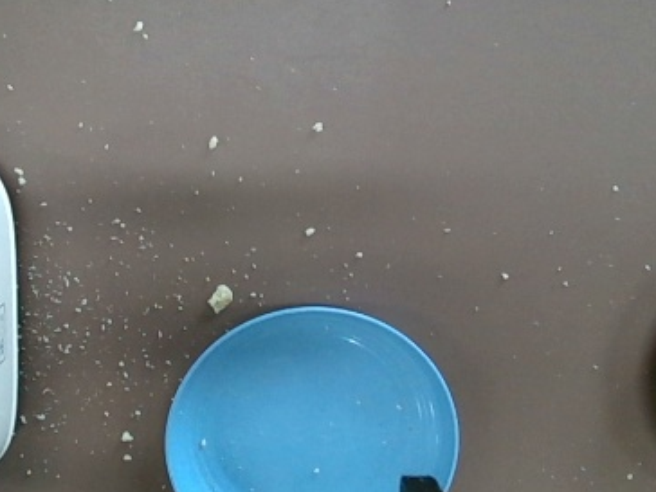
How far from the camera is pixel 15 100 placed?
1.399 feet

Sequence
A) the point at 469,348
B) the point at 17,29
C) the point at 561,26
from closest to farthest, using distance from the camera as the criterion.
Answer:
the point at 17,29 → the point at 561,26 → the point at 469,348

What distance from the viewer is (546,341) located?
0.509 meters

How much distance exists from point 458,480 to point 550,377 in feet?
0.326

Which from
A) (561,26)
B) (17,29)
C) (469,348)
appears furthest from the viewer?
(469,348)

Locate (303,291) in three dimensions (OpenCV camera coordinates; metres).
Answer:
(-0.018, 0.030, 0.479)

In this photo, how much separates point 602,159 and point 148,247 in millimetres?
307

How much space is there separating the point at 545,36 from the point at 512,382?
23.6 centimetres

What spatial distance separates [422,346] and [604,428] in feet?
0.486

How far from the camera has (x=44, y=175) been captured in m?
0.439

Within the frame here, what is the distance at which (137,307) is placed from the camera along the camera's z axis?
466 mm

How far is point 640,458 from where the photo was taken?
1.766 feet

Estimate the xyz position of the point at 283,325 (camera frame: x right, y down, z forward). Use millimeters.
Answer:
(-30, 52, 465)

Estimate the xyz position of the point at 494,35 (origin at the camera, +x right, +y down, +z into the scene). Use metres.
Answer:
(0.105, -0.135, 0.458)

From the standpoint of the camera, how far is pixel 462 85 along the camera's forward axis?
0.462 meters

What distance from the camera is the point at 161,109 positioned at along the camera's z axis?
17.34 inches

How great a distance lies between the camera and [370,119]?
46.0 cm

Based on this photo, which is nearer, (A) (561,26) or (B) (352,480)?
(A) (561,26)

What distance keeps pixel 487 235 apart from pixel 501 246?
0.042ft

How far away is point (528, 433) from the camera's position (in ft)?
1.715

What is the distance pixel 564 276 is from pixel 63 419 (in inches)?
14.24

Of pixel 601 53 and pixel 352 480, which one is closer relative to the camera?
pixel 601 53
